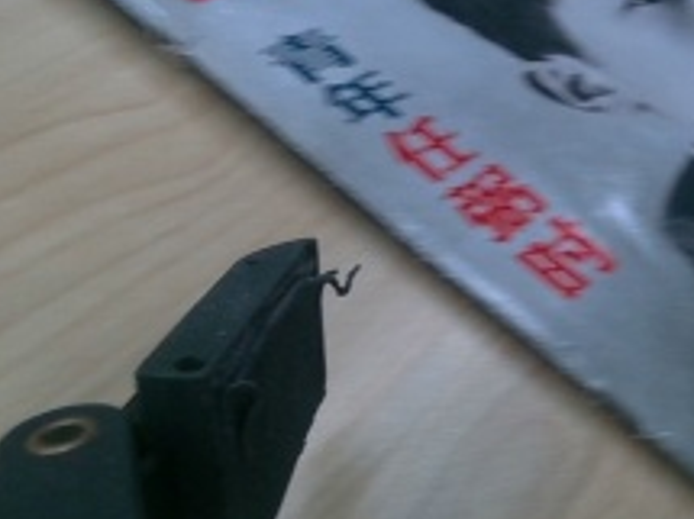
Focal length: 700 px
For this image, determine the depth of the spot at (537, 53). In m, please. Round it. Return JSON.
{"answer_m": 0.17}
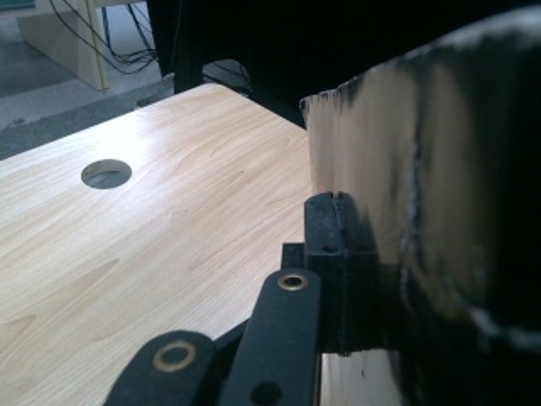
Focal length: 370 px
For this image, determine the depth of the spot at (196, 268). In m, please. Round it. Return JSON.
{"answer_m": 0.35}
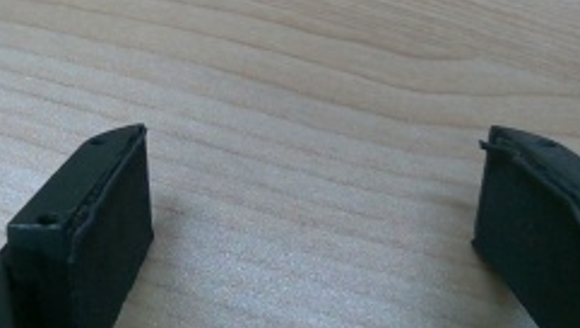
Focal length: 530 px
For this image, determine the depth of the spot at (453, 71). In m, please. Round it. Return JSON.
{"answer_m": 0.13}
